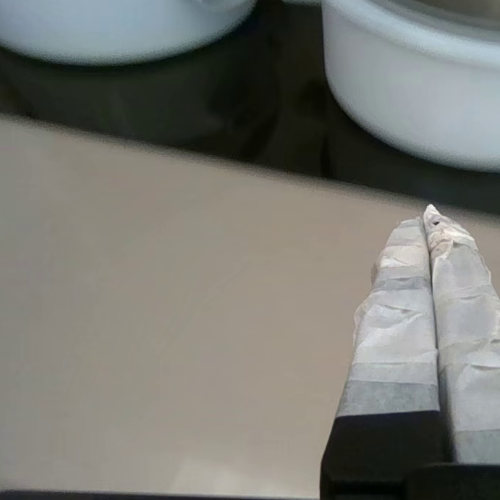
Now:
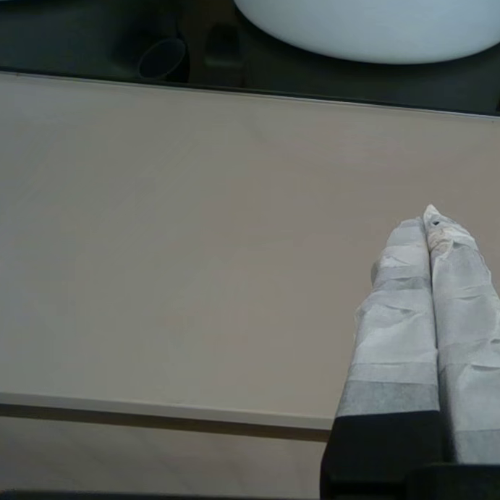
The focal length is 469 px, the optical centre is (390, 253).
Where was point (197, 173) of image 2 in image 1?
[271, 275]
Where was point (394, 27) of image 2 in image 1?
[481, 133]
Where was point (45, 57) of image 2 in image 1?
[153, 127]
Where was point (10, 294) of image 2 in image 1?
[96, 391]
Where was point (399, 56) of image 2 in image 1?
[482, 158]
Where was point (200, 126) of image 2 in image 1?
[280, 221]
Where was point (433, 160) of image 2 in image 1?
out of view
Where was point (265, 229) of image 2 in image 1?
[326, 350]
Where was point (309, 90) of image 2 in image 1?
[388, 187]
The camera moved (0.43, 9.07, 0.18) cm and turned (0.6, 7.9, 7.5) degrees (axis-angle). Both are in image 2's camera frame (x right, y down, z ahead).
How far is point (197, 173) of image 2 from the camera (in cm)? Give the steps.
In image 1: (271, 275)
Lens distortion: small
Corrected for the turn = (271, 275) rotated by (-0.6, -7.9, -7.5) degrees = (204, 301)
Parallax in y = 301 - 173 = 128 px
Pixels from centre = 301 - 253 = 48 px
Depth = (focal length · move down - pixels from centre · move ahead) / parallax = (469 · 9.07 - 48 · 0.18) / 128 = (4253.83 - 8.64) / 128 = 4245.19 / 128 = 33.2 cm
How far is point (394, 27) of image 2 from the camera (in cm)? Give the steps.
In image 1: (481, 133)
Lens distortion: small
Corrected for the turn = (481, 133) rotated by (-0.6, -7.9, -7.5) degrees = (400, 133)
Parallax in y = 133 - 27 = 106 px
Pixels from centre = 133 - 253 = -120 px
Depth = (focal length · move down - pixels from centre · move ahead) / parallax = (469 · 9.07 - (-120) · 0.18) / 106 = (4253.83 - (-21.6)) / 106 = 4275.43 / 106 = 40.3 cm
